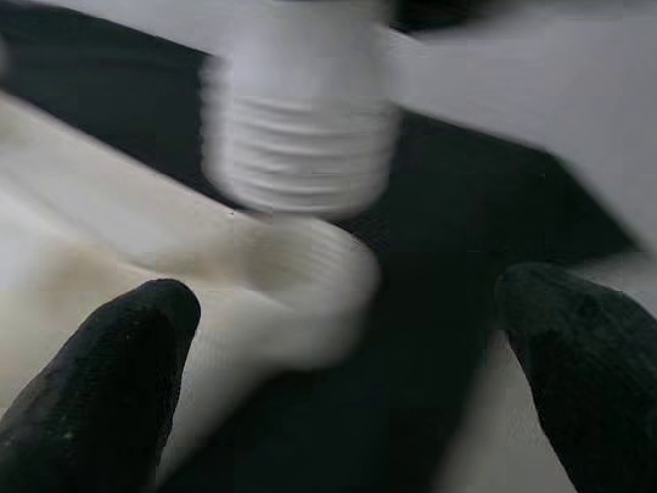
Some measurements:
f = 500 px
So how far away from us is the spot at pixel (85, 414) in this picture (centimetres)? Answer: 6.2
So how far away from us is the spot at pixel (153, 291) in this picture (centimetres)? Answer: 8.7
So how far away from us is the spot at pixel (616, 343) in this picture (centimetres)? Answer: 6.9
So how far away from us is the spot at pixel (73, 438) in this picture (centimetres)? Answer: 6.0
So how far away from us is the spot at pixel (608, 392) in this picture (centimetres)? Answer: 6.7
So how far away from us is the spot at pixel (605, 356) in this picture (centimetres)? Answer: 6.9
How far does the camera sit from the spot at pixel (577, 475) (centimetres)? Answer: 7.5
